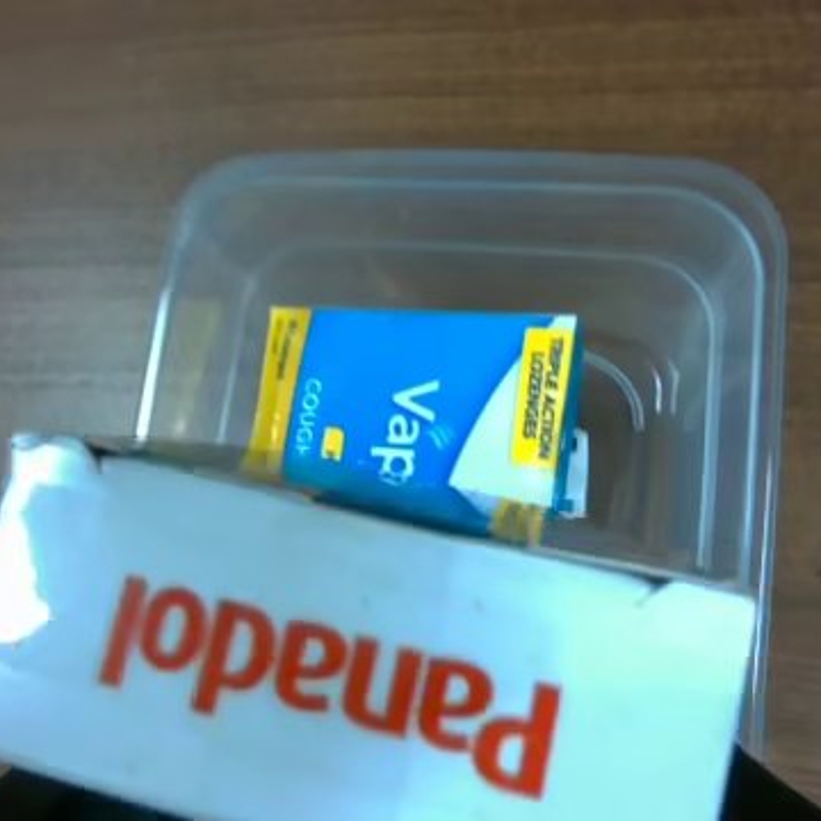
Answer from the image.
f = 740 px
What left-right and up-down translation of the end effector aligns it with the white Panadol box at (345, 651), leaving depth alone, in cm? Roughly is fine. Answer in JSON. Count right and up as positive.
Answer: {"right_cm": 0, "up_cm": 3}
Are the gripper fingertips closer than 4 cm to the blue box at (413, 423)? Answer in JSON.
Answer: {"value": false}
